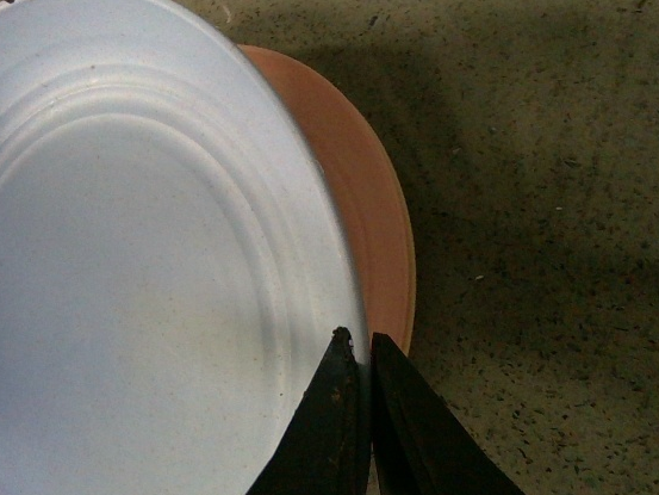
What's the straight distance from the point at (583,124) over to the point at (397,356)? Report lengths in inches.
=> Straight line: 5 in.
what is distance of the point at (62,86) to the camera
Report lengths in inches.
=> Maybe 6 in.
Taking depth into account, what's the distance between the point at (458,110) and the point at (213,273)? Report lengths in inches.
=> I'd say 5 in.
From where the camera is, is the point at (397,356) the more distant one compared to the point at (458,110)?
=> No
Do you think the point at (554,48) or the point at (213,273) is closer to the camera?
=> The nearer one is the point at (213,273).
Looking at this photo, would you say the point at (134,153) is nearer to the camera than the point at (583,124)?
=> Yes
